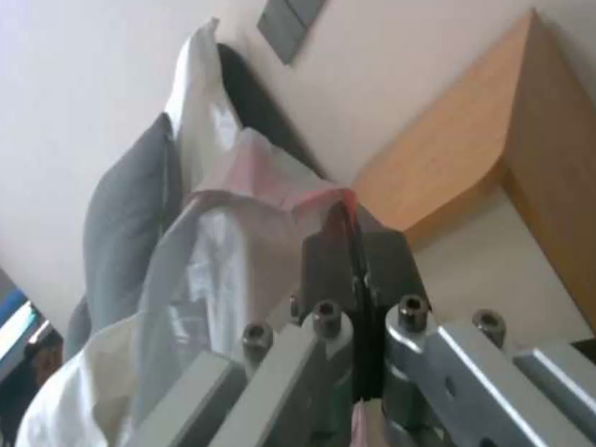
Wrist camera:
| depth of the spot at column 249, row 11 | 72 centimetres |
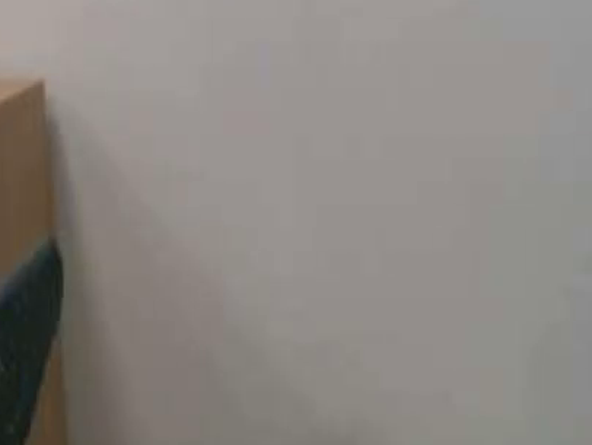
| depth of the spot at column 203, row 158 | 80 centimetres |
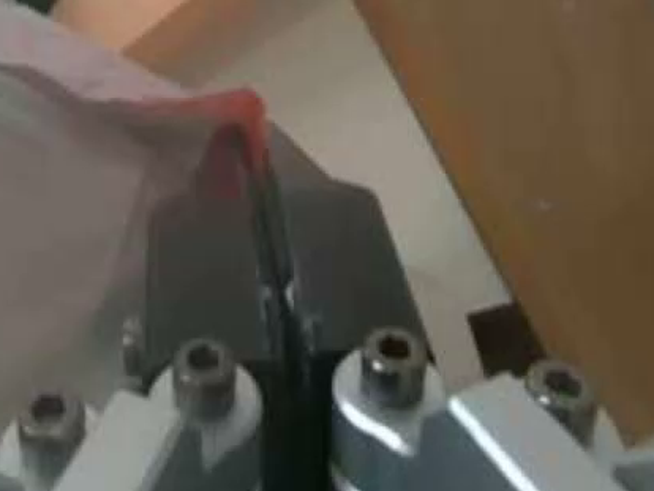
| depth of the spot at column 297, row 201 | 13 centimetres |
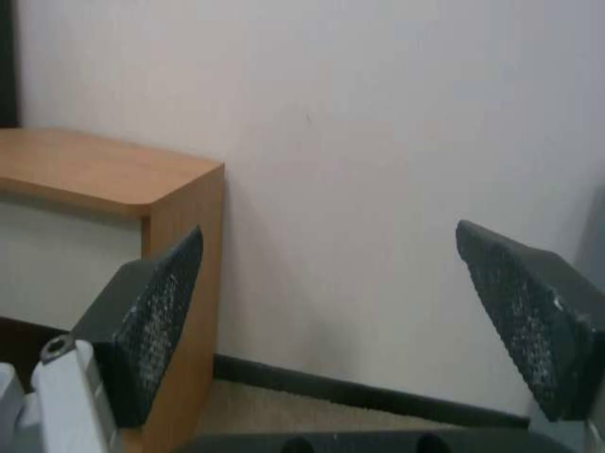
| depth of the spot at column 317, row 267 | 77 centimetres |
